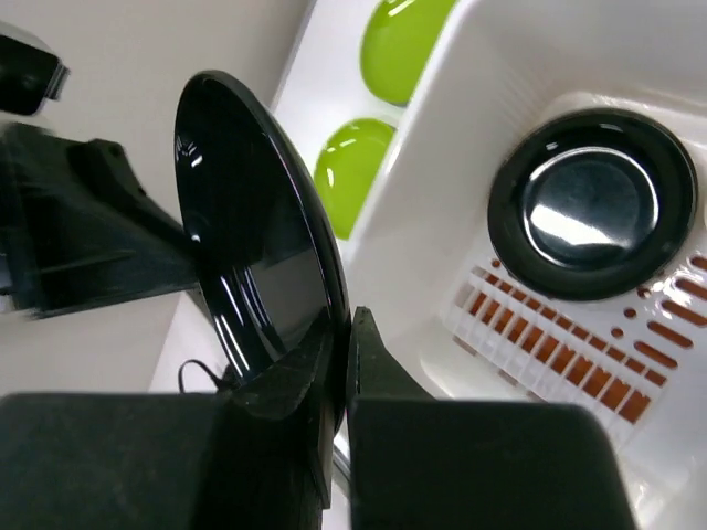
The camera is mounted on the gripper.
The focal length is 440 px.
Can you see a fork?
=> No
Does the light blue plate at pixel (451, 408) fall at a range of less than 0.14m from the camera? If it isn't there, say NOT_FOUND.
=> NOT_FOUND
camera distance: the glossy black plate at pixel (260, 254) less than point (507, 332)? If it isn't there, say NOT_FOUND.
=> Yes
From where this photo was taken, how far away is point (149, 310)? Measure in meters.
=> ~0.782m
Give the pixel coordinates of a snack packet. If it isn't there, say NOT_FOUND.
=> NOT_FOUND
